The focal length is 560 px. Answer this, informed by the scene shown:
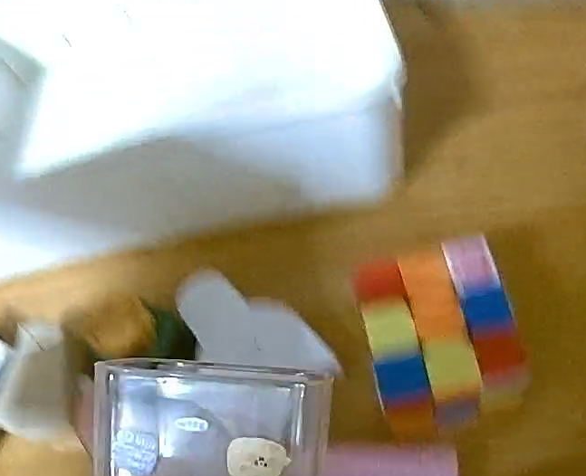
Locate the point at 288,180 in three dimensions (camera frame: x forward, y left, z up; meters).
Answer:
(0.266, 0.002, 0.027)

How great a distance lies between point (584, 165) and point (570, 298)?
0.276 feet

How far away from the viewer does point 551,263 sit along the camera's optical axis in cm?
25.2

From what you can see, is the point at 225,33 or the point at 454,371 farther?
the point at 225,33

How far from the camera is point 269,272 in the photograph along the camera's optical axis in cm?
28.3

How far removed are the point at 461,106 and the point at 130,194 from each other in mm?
194

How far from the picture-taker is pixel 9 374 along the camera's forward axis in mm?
259

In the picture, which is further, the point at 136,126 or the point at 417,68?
the point at 136,126

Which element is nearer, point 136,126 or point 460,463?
point 460,463

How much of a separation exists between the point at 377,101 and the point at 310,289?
0.099 metres

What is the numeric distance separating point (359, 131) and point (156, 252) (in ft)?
0.449

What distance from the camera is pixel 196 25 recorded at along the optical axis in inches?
16.68

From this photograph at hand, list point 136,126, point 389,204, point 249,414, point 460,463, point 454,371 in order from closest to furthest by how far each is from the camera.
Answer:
point 249,414, point 454,371, point 460,463, point 389,204, point 136,126

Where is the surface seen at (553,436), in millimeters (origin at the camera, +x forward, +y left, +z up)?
(209, -114, -77)

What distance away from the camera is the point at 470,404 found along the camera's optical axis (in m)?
0.191

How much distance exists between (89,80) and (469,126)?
29.0 cm

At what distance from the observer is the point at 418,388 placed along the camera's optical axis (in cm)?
18.0

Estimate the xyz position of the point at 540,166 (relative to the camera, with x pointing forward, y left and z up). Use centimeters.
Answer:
(28.3, -13.4, 4.4)

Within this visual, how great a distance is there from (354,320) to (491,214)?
91 millimetres

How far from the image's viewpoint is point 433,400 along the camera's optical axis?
18.0 cm

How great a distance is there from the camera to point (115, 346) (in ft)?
0.762

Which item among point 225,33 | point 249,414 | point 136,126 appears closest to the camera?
point 249,414

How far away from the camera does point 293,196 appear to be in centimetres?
27.7
